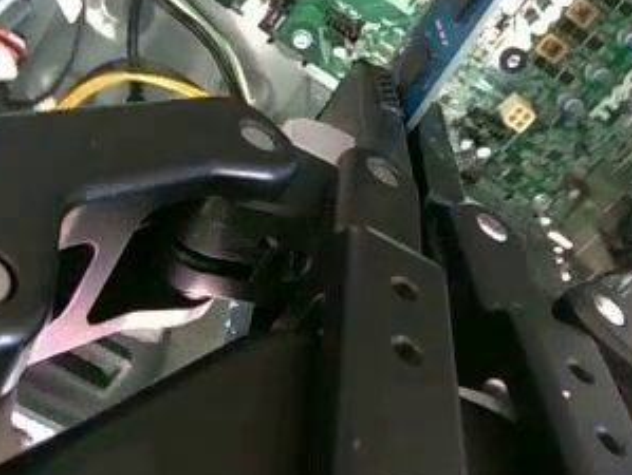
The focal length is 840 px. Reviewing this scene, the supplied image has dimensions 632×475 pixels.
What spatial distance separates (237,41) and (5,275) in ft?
0.93

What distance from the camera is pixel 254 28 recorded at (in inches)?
13.60

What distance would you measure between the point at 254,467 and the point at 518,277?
0.06 m

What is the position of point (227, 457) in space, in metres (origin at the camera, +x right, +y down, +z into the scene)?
(-0.008, 0.019, 0.075)

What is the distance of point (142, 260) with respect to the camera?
11.3 centimetres

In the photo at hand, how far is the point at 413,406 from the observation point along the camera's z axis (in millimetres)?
80

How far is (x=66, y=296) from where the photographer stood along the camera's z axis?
0.10m

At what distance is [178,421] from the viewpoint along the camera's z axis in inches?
2.99

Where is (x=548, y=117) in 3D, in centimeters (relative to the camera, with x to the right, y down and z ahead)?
(9.7, -5.1, 34.8)

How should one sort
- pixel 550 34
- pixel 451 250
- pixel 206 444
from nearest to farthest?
pixel 206 444, pixel 451 250, pixel 550 34

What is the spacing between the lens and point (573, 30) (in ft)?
1.09

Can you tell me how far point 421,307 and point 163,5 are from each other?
0.871 feet

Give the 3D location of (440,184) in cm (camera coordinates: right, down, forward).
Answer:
(2.0, -0.9, 13.7)

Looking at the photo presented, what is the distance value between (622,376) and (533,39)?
0.25 meters

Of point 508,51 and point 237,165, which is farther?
point 508,51

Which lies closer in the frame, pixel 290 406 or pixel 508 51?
pixel 290 406

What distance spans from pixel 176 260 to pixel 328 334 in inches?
1.30

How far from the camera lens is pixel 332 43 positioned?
13.35 inches

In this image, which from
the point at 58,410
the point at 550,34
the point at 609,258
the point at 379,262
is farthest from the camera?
the point at 609,258

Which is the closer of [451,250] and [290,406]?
[290,406]

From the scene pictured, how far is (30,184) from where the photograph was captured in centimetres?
8.8

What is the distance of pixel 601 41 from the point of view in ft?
1.10
